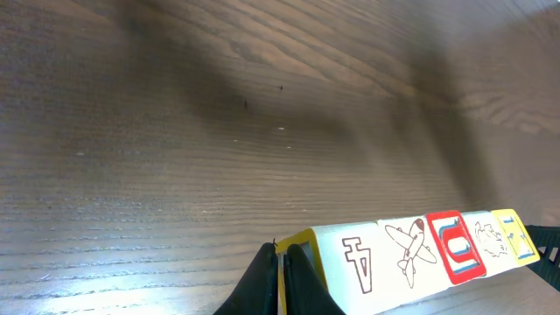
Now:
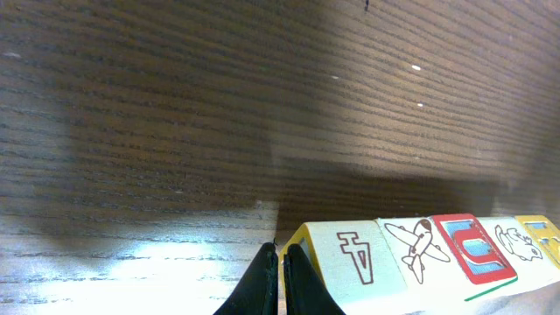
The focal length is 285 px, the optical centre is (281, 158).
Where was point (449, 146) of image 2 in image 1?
[315, 167]
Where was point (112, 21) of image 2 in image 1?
[121, 133]
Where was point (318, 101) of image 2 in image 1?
[227, 154]
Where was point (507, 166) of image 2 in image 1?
[360, 174]
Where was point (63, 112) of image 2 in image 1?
[100, 176]
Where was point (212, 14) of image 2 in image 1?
[166, 122]
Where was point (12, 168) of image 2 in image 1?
[77, 206]
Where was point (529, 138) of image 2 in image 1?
[370, 156]
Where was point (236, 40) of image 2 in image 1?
[180, 131]
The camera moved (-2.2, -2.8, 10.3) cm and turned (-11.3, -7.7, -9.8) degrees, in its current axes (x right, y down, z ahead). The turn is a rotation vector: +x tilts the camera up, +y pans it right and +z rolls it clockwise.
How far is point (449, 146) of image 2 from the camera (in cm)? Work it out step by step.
Match in image 1: (315, 167)
Lens distortion: small
Corrected for the turn = (315, 167) rotated by (11.3, 7.7, 9.8) degrees = (358, 119)
Shift in x = 358 - 449 = -91 px
Pixels from centre = 358 - 281 = 77 px
Depth = (focal length × move right - pixels from centre × move ahead) / shift = (285 × (-2.2) - 77 × 10.3) / (-91) = (-627 - 793.1) / (-91) = -1420.1 / (-91) = 15.6 cm
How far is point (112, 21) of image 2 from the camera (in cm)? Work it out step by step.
Match in image 1: (121, 133)
Lens distortion: small
Corrected for the turn = (121, 133) rotated by (11.3, 7.7, 9.8) degrees = (173, 55)
Shift in x = 173 - 112 = 61 px
Pixels from centre = 173 - 281 = -108 px
Depth = (focal length × move right - pixels from centre × move ahead) / shift = (285 × (-2.2) - (-108) × 10.3) / 61 = (-627 - (-1112.4)) / 61 = 485.4 / 61 = 8.0 cm
